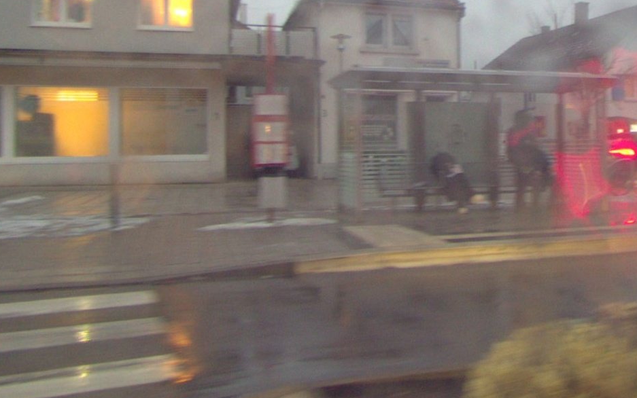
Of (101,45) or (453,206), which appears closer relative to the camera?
(453,206)

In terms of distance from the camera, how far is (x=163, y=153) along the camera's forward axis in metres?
23.0

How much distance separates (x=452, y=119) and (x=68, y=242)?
6.75 metres

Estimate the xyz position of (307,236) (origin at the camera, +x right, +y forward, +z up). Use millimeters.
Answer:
(-107, 8612, -447)

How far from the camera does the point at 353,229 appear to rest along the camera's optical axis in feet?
30.0

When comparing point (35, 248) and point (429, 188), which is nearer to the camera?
point (35, 248)

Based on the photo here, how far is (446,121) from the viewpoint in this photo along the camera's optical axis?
12424 millimetres

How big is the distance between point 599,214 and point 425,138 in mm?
3628

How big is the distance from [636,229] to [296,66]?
16995mm

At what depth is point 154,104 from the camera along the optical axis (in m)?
22.9

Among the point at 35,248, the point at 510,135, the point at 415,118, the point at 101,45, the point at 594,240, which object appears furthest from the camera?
the point at 101,45

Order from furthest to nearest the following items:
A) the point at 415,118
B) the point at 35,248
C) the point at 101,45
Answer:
the point at 101,45 > the point at 415,118 > the point at 35,248

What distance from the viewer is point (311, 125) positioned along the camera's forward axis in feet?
81.5

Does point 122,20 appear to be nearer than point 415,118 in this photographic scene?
No

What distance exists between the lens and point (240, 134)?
97.4 feet

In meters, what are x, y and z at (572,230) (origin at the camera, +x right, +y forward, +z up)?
(3.28, 8.37, -0.42)

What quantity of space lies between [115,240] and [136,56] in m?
13.4

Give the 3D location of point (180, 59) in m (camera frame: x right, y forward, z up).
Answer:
(-4.24, 21.62, 4.22)

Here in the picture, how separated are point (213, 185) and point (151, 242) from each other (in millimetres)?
14524

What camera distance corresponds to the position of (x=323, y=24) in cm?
2411

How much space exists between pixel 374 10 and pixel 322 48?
2.51 meters

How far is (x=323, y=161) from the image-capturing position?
2439 cm

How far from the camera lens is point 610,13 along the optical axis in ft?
103
